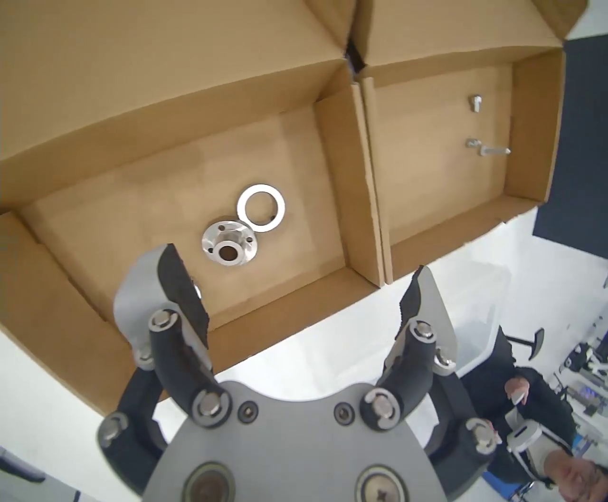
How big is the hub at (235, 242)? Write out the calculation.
True size ≈ 5.5 cm
Endpoints: (201, 246), (256, 240)
Size in the image = √((256 - 201)² + (246 - 240)²) = 55 px
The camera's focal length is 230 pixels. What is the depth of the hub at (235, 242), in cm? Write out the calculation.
Depth = focal length × true size / size in the image = 230 × 5.5 / 55 = 23.0 cm
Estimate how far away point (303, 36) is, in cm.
15.9
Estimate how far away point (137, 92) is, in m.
0.14
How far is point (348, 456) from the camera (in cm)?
5.1
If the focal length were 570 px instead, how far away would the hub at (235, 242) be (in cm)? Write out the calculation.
Depth = focal length × true size / size in the image = 570 × 5.5 / 55 = 57.0 cm
